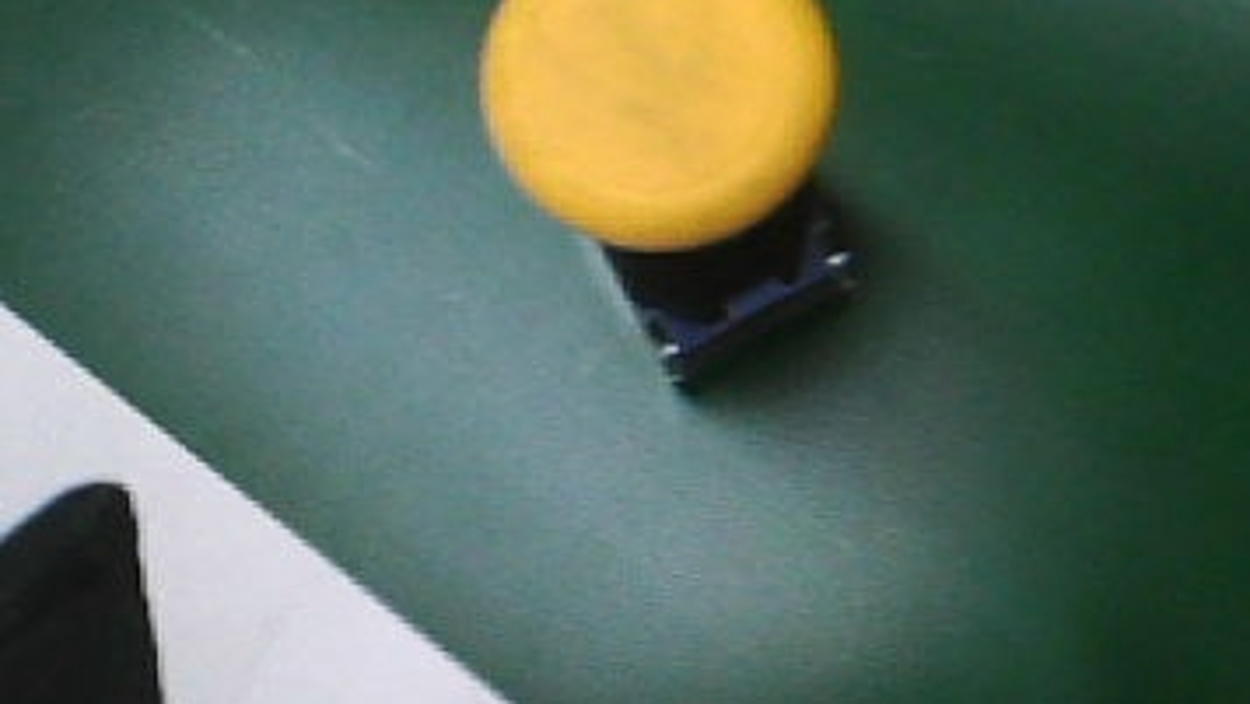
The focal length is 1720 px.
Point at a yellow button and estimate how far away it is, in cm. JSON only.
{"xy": [663, 57], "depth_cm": 17.0}
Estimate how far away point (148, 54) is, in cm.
26.2
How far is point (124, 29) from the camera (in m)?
0.264
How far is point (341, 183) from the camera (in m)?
0.255
